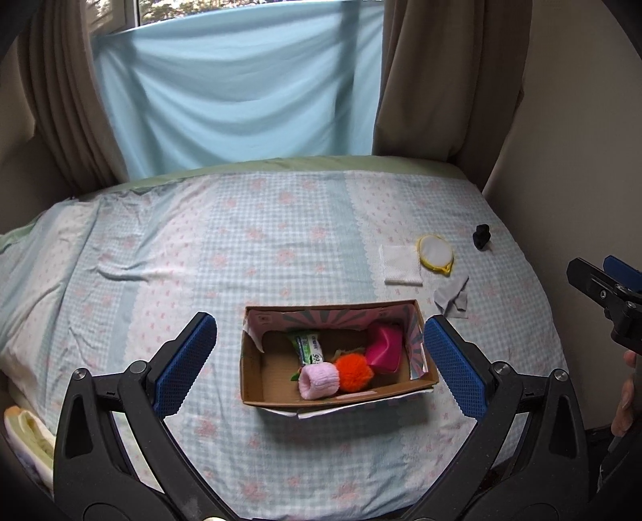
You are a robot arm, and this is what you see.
In three-dimensional space, how far apart are pixel 512,137 and pixel 161,238? (Unit: cm)
Around 133.4 cm, point to point.

depth from camera for pixel 512,137
(Unit: cm)
71.7 cm, roughly.

How far does pixel 520,261 sit from pixel 203,180? (Unit: cm)
My estimate is 109.0 cm.

Is the gap between the camera and pixel 364,347 smaller than 30 cm? Return a boolean.
False

